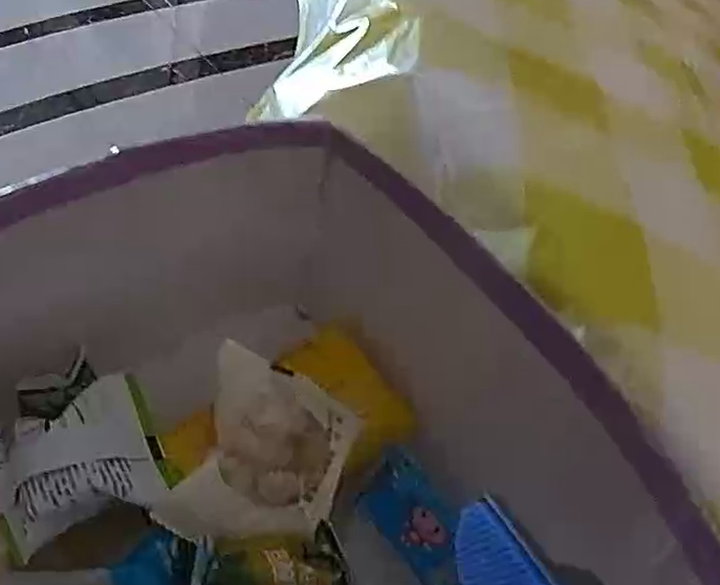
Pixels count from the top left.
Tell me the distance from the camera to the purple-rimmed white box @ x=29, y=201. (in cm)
Roughly 19.4 centimeters
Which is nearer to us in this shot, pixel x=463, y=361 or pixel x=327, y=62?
Pixel x=463, y=361
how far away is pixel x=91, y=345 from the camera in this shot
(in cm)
Roughly 24.1 centimeters
